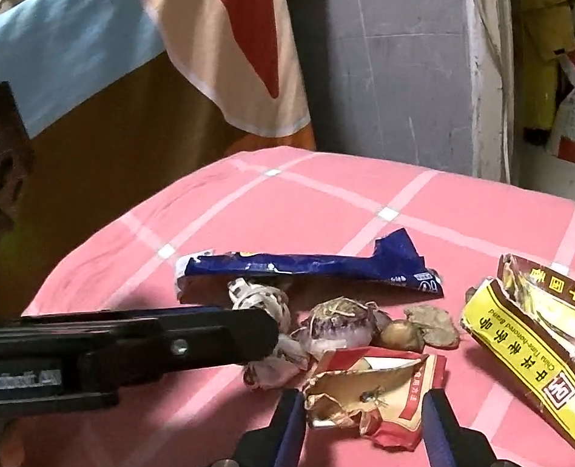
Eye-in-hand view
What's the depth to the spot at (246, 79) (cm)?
The spot at (246, 79) lies at roughly 43 centimeters from the camera.
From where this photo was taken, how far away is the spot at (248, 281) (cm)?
The spot at (248, 281) sits 17 centimeters from the camera.
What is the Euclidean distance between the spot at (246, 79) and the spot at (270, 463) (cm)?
The distance separating the spot at (246, 79) and the spot at (270, 463) is roughly 43 centimeters.
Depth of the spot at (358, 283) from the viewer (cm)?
The range from the camera to the spot at (358, 283) is 18 centimeters.
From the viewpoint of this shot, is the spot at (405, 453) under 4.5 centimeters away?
No
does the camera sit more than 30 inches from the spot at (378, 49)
No
